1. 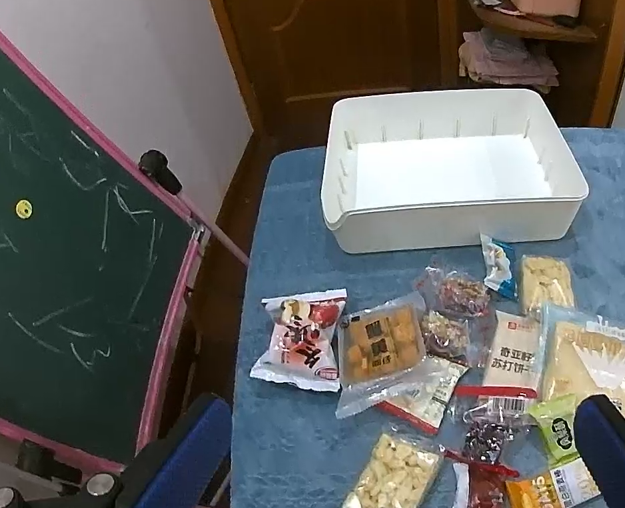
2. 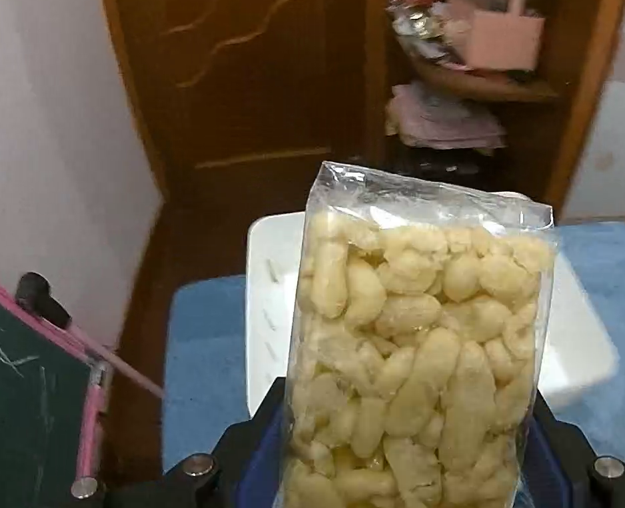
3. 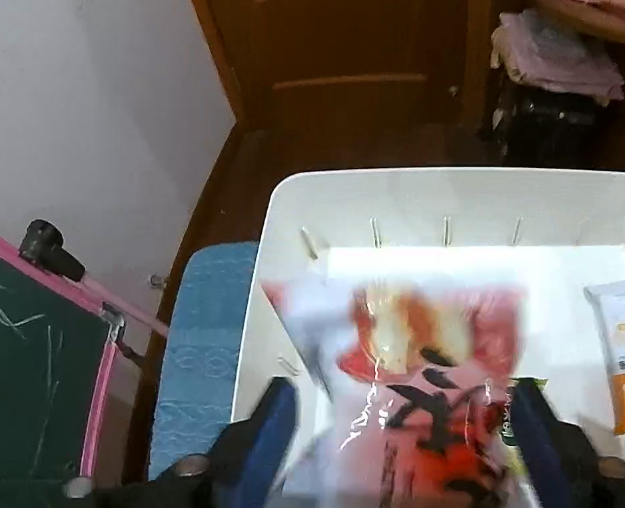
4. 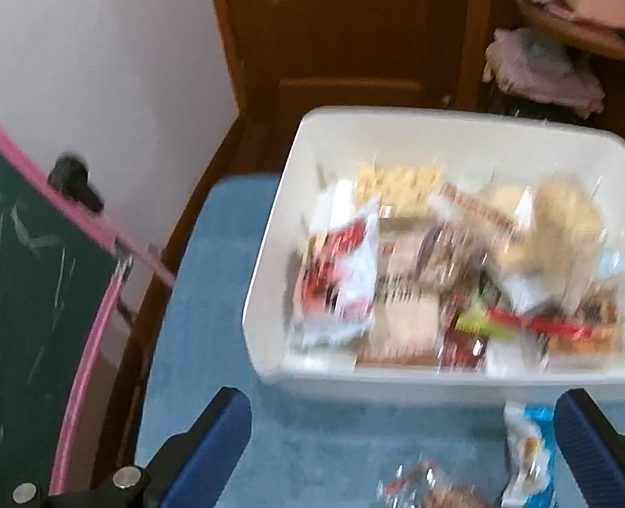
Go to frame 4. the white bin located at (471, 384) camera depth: 21.4 centimeters.
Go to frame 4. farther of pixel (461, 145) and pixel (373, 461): Pixel (461, 145).
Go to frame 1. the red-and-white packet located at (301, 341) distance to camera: 40.3 centimeters.
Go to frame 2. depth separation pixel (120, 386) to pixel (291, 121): 31.7 centimeters.
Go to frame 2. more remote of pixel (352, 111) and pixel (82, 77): Pixel (352, 111).
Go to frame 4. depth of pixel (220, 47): 134.0 centimeters.
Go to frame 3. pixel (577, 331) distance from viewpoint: 26.5 centimeters.
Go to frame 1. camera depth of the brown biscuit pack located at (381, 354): 37.7 centimeters.
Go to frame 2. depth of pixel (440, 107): 109.2 centimeters.
